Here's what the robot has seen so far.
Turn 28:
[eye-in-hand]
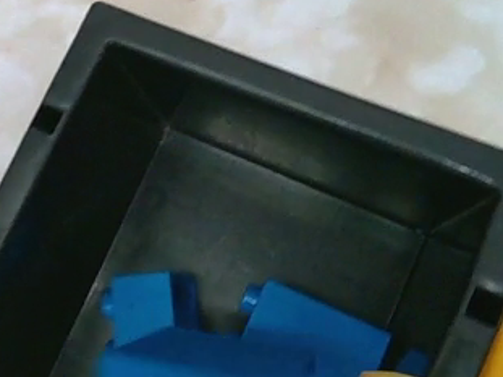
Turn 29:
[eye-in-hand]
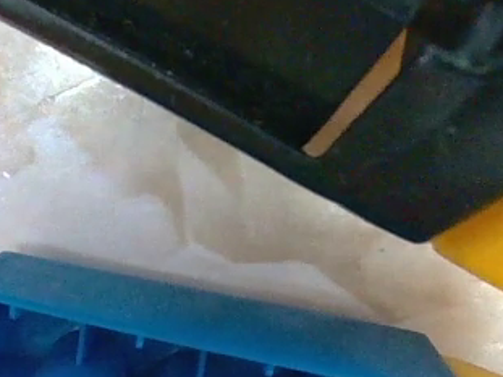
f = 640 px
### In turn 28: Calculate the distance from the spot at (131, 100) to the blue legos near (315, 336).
Approximately 0.089 m.

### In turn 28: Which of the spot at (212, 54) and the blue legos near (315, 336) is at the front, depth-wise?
The spot at (212, 54).

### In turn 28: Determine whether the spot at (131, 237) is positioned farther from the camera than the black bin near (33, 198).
Yes

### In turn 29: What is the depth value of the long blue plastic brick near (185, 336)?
About 0.078 m.

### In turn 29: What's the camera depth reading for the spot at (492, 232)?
The camera is 0.063 m from the spot at (492, 232).

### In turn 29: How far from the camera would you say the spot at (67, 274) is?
Depth: 0.089 m.

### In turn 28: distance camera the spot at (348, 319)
I'd say 0.189 m.

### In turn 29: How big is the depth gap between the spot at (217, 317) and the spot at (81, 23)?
0.025 m, approximately.

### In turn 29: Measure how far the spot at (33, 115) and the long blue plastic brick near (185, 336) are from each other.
Looks like 0.042 m.

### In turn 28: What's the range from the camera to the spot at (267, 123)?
The spot at (267, 123) sits about 0.175 m away.

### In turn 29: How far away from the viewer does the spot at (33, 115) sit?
Estimated at 0.094 m.

